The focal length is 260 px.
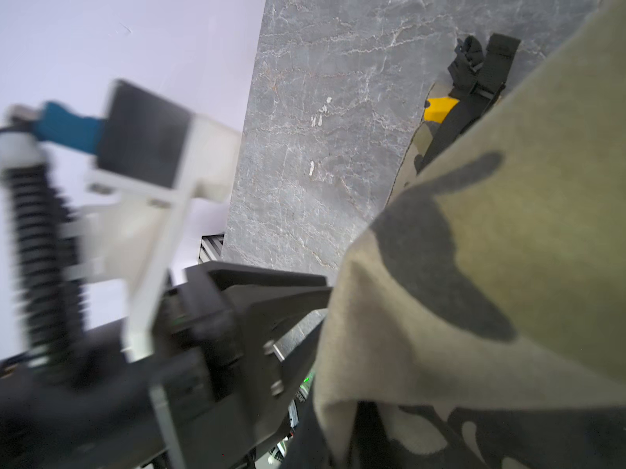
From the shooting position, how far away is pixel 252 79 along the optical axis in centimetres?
37.1

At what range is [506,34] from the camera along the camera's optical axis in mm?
150

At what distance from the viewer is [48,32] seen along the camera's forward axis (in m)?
0.29

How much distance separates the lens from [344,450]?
63 millimetres

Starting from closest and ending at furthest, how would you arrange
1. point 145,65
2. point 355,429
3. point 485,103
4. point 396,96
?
point 355,429 < point 485,103 < point 396,96 < point 145,65

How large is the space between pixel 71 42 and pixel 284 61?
0.22 metres

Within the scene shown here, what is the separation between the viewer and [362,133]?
239mm

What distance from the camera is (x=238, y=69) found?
395mm

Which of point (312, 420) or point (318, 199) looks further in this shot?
point (318, 199)

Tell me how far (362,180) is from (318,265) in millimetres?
106

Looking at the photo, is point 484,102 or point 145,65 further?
point 145,65

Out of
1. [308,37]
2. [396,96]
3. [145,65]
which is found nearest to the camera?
[396,96]

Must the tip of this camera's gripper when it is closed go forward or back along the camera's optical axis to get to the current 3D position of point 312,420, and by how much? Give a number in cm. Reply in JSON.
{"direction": "back", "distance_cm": 2.8}

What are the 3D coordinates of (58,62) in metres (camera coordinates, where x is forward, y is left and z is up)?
(0.303, 0.269, 0.172)

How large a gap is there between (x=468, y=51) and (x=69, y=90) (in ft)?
1.33

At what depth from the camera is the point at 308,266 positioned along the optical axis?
1.029 ft

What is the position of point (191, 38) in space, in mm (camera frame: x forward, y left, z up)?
(349, 155, 237)

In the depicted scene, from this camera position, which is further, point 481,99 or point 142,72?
point 142,72

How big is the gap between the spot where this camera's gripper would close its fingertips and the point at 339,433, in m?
0.03

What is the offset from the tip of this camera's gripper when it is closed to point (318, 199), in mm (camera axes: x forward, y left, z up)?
(196, 0, 84)

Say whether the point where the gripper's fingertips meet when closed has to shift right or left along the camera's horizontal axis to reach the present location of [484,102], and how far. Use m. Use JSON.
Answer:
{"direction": "right", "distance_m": 0.100}

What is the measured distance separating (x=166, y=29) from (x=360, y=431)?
43.0cm

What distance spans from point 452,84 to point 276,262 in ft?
0.89

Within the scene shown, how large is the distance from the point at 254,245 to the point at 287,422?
0.930ft

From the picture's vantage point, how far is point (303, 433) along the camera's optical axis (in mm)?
64

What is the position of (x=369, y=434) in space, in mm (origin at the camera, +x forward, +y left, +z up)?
(62, -14, -44)

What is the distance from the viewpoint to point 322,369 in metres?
0.08
